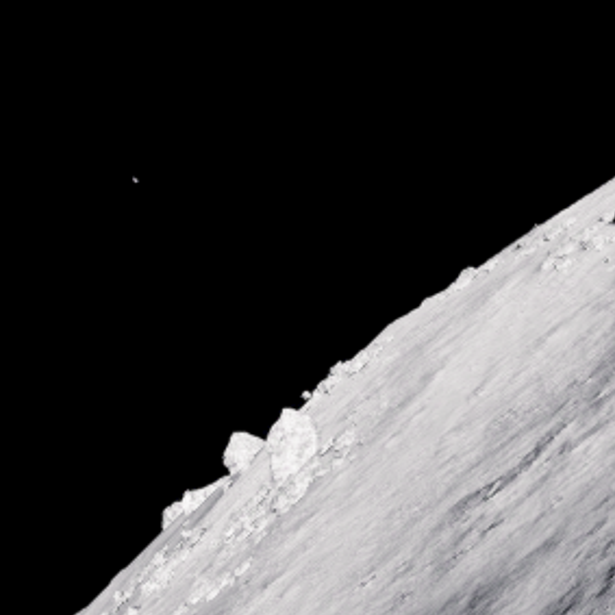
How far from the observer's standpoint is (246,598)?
27.8 meters

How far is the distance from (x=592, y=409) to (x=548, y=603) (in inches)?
332

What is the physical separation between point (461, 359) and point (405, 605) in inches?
719

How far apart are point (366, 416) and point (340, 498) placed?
8.06 m

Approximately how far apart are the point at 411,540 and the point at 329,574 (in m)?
3.99

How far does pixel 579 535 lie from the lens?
13202mm

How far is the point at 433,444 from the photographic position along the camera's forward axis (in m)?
27.2

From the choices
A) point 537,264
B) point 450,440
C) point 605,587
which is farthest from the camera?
point 537,264

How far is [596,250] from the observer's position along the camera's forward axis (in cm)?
3380

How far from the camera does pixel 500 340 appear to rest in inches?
1276

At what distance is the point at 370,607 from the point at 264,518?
55.1 ft

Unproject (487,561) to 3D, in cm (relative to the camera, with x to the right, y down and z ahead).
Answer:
(423, 587, 1565)

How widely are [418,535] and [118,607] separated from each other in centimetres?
3836

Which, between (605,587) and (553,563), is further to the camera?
(553,563)

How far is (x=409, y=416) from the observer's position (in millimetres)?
32430

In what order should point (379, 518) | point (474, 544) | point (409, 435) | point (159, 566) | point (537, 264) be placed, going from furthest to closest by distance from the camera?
point (159, 566), point (537, 264), point (409, 435), point (379, 518), point (474, 544)

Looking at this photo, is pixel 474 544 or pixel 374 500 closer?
pixel 474 544

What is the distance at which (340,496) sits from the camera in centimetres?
3003

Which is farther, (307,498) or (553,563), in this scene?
(307,498)

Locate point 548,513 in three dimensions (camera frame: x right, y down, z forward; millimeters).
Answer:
(5603, 4772, 15346)

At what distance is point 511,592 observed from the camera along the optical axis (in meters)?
13.4

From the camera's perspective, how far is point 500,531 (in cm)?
1658

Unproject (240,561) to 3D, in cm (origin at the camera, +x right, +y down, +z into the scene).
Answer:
(-265, 1141, 3267)
